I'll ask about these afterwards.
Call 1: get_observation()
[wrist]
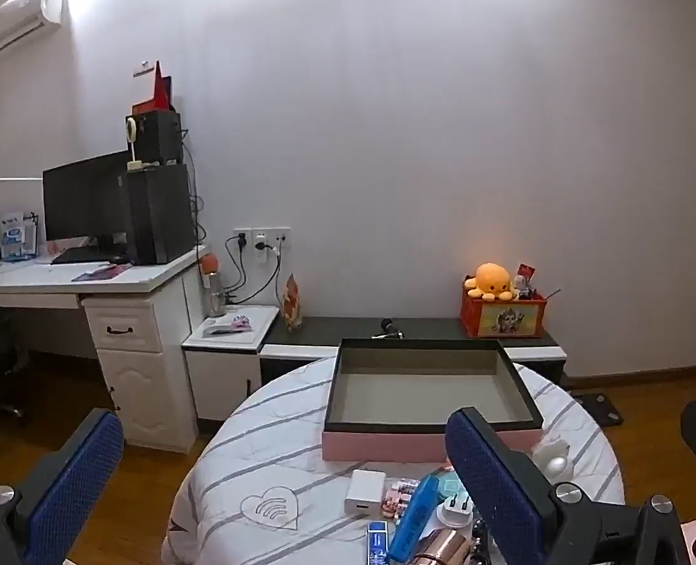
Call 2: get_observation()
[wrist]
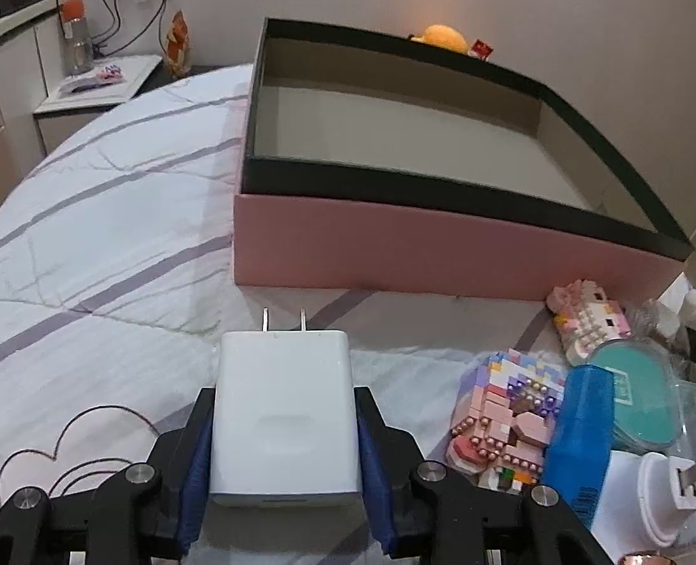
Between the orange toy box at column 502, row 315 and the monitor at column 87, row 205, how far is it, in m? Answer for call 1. Straight line: 1.82 meters.
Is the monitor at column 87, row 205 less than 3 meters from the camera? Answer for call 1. Yes
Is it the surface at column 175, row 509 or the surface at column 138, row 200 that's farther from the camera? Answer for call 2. Probably the surface at column 138, row 200.
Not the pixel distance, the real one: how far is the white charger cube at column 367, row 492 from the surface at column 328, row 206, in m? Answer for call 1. About 1.32 meters apart.
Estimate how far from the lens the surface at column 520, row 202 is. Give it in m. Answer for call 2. The camera is 0.14 meters from the surface at column 520, row 202.
